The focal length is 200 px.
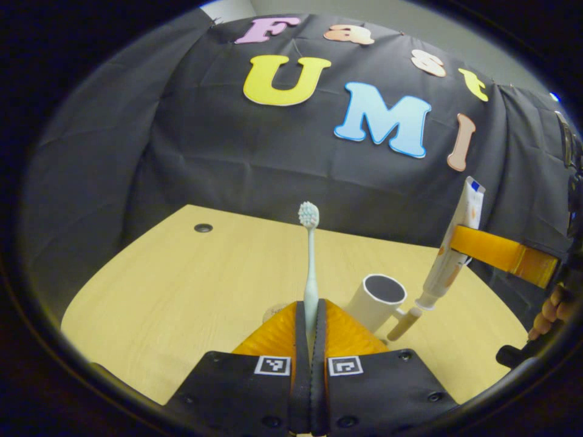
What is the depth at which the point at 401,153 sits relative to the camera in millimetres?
737

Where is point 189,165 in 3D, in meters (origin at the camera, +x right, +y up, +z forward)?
(-0.488, 0.283, 0.798)

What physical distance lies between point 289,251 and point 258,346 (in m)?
0.489

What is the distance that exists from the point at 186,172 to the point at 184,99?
1.447 feet

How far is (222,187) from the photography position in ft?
2.740

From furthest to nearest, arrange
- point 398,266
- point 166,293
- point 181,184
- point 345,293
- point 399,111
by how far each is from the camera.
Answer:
point 181,184
point 399,111
point 398,266
point 345,293
point 166,293

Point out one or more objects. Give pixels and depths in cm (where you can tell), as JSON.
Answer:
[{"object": "desk", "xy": [178, 285], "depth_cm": 32.3}, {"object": "toothbrush", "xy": [310, 261]}]

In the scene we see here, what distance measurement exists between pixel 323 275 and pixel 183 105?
3.401ft

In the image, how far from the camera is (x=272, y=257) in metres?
0.518

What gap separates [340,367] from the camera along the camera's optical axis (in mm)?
52

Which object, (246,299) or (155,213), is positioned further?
(155,213)

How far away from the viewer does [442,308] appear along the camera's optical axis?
1.177ft

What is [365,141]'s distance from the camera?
29.07 inches

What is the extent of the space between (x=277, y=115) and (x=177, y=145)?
50.6 cm

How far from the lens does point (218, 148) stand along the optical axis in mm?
773

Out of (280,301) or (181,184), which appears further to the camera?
(181,184)

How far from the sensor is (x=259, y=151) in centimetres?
78.0

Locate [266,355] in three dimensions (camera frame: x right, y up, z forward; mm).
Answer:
(-13, -66, 63)
